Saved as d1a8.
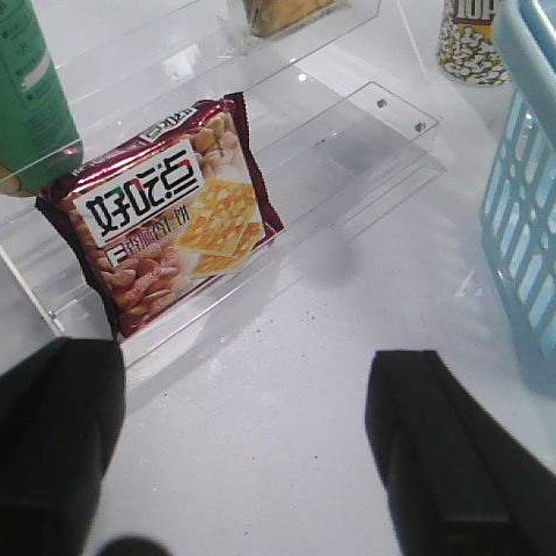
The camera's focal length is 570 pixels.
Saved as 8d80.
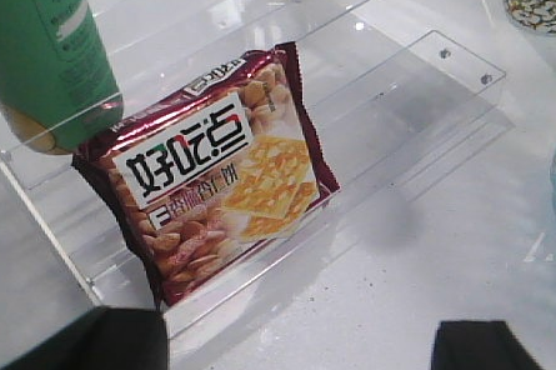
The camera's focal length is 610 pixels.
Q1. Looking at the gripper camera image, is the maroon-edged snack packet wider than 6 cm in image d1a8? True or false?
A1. true

